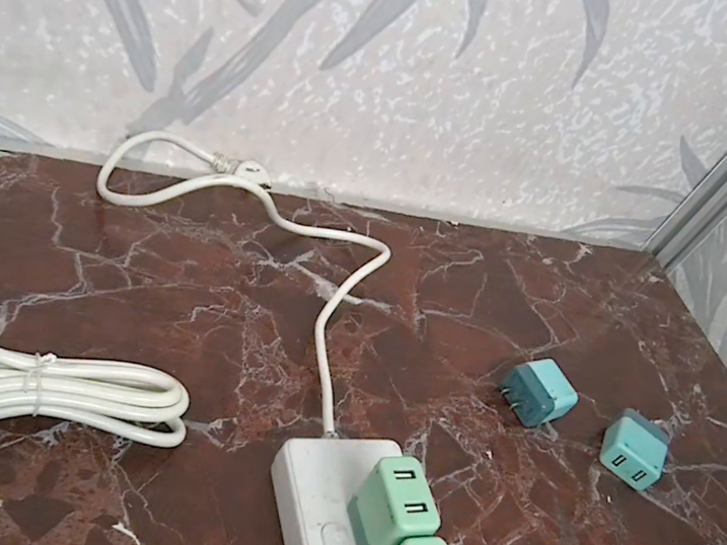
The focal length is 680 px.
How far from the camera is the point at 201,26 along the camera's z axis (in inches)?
20.53

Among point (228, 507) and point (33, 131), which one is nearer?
point (228, 507)

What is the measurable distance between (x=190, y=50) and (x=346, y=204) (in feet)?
0.58

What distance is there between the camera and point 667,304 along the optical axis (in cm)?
74.4

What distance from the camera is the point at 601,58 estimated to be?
2.143 ft

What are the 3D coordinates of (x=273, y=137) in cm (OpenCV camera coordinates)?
(-7.9, -10.3, 59.9)

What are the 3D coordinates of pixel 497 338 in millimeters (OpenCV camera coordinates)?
(111, 56, 585)

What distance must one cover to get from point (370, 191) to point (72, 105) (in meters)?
0.27

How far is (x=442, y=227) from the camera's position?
0.66 m

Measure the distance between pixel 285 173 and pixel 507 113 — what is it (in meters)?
0.21

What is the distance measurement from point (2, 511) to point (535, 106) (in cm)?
54.2

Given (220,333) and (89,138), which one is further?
(89,138)

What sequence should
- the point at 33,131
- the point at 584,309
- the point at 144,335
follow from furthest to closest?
the point at 584,309
the point at 33,131
the point at 144,335

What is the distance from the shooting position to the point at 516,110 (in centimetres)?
66.3

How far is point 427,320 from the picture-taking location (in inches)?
22.13

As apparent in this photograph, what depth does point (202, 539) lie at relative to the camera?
13.89 inches

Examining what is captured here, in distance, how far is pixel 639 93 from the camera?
693 mm

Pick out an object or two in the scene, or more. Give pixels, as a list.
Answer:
- coiled white cable (1, 394)
